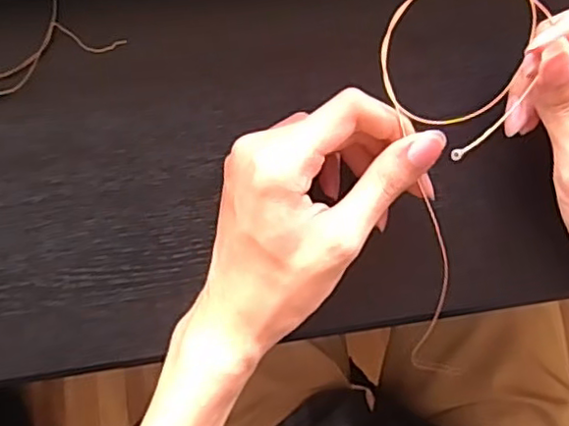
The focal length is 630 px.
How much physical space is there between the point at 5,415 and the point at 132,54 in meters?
0.846

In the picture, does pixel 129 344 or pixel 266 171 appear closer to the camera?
pixel 266 171

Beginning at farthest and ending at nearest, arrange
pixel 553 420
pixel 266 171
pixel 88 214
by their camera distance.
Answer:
pixel 553 420 → pixel 88 214 → pixel 266 171

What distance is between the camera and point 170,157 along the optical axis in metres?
0.335

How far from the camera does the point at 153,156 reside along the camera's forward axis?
335 millimetres

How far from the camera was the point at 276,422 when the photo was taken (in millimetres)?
512

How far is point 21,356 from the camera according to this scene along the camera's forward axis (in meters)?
0.348

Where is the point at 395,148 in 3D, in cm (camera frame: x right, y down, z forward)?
(4.9, -2.9, 27.0)

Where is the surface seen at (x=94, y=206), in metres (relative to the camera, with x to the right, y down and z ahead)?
(-0.097, -0.006, 0.338)

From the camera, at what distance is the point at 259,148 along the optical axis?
0.870 ft

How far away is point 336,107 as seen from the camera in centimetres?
26.4

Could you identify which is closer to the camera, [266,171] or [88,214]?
[266,171]

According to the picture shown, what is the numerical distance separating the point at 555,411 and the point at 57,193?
39.2cm

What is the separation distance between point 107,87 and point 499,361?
0.353 meters

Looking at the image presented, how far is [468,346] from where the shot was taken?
0.503 meters

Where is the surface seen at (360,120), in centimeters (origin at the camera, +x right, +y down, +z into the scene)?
(3.3, -4.1, 26.7)

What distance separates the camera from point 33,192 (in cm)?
33.9

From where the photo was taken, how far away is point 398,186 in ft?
0.897

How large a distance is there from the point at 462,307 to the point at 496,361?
175mm

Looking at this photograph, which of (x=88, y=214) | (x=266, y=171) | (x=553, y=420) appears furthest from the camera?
(x=553, y=420)

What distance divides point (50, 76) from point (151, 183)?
7.7cm

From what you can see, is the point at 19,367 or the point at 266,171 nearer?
the point at 266,171

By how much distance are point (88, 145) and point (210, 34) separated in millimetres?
86
